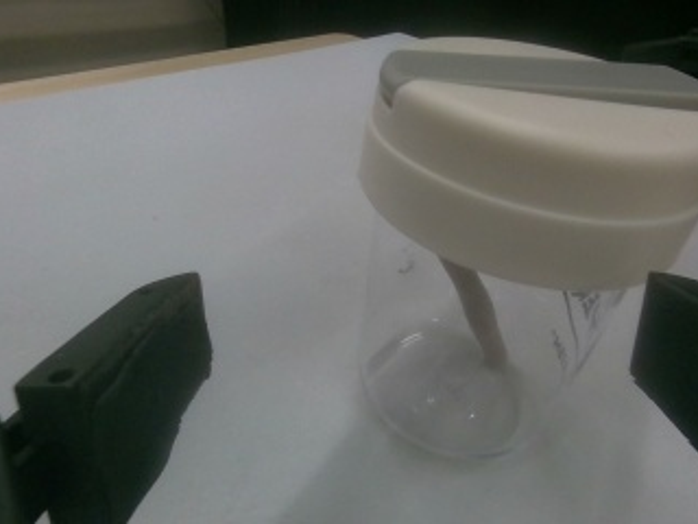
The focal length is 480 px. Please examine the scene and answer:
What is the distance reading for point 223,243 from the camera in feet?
0.79

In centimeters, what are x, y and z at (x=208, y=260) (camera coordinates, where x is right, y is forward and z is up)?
(-6.7, 22.9, 0.1)

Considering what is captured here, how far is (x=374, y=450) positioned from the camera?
0.524 ft

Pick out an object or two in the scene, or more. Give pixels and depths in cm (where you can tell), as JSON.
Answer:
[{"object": "jar", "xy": [518, 239], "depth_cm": 9.3}, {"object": "cream straw-like stem", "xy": [476, 315]}]

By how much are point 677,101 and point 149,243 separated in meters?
0.22

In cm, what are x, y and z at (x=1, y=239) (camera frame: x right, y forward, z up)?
(-16.2, 22.8, 1.1)

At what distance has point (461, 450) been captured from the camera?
0.16m

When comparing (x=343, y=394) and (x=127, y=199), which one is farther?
(x=127, y=199)

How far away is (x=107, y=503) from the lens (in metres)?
0.06

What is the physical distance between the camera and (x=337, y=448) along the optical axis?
15.9cm

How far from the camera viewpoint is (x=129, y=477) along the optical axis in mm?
68

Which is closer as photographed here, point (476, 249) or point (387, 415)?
point (476, 249)

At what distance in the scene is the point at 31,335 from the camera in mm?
185

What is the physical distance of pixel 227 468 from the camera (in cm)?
15.1

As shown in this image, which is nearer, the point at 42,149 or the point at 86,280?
the point at 86,280

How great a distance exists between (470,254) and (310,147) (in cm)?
25.9

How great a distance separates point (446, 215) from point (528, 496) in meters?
0.11

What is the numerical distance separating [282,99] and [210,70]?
0.09 metres
